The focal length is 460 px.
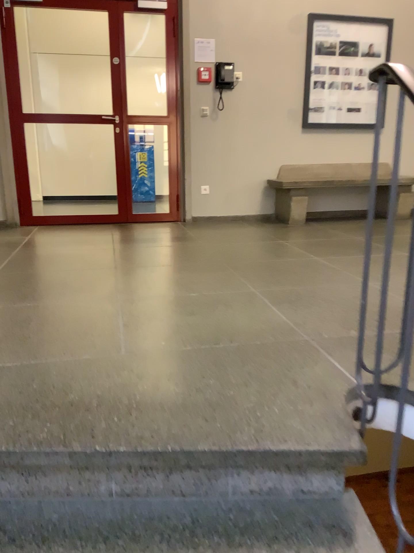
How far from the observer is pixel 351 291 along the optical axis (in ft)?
7.86

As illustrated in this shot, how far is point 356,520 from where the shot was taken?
1140 mm

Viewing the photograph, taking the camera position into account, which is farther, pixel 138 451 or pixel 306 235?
pixel 306 235

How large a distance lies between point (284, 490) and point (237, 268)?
5.91ft

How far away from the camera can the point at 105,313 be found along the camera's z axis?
2094 mm

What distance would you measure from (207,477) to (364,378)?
675 mm

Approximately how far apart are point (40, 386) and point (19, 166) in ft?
12.2

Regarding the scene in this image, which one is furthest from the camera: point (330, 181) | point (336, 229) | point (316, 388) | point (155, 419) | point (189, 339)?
point (330, 181)

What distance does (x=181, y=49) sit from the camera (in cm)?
460

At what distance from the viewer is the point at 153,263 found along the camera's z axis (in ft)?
9.93

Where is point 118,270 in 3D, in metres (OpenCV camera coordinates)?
(-0.55, 0.00, 2.88)

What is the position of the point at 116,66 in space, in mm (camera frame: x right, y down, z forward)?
(-888, -2010, 4535)

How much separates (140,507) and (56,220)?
4.10 m

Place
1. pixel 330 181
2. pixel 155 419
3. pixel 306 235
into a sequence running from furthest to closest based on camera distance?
pixel 330 181 → pixel 306 235 → pixel 155 419

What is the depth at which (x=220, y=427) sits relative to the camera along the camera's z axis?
4.01ft

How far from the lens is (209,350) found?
171cm

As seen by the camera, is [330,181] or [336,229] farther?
[330,181]

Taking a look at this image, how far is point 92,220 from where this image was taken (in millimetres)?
4867

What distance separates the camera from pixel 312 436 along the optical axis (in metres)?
1.19

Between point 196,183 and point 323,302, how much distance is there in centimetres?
296

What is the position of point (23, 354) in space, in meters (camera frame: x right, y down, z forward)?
(-0.67, 0.31, 1.68)

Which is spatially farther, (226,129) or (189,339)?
(226,129)

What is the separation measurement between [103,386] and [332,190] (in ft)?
12.3
